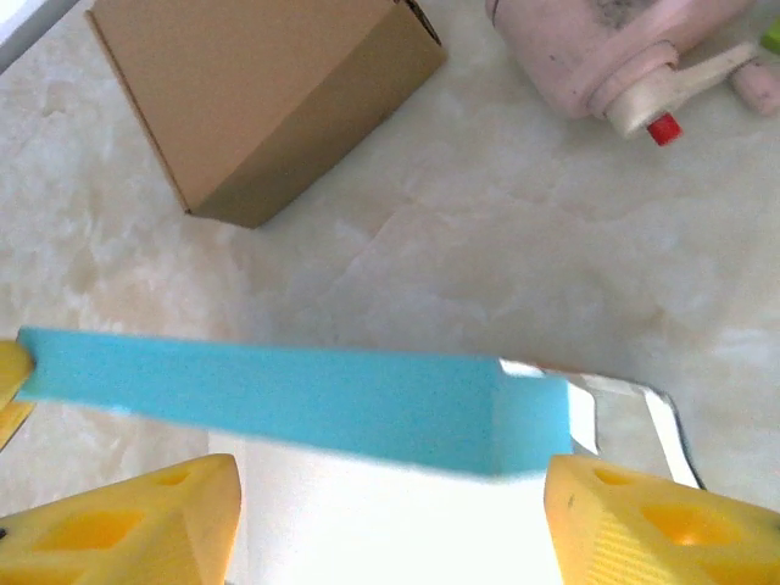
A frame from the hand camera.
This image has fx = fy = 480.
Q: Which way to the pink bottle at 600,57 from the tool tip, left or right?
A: right
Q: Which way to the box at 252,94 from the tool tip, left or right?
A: left
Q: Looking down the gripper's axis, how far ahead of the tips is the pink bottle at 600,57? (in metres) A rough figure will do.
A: 0.11 metres
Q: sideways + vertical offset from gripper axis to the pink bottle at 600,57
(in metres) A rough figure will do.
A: right: 0.07 metres, then up: 0.08 metres
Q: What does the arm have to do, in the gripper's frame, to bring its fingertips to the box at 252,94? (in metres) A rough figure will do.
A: left: 0.07 metres, then up: 0.06 metres, then forward: 0.18 metres
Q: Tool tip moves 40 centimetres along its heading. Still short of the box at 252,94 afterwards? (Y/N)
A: N
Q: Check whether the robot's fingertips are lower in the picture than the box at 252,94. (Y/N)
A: Y
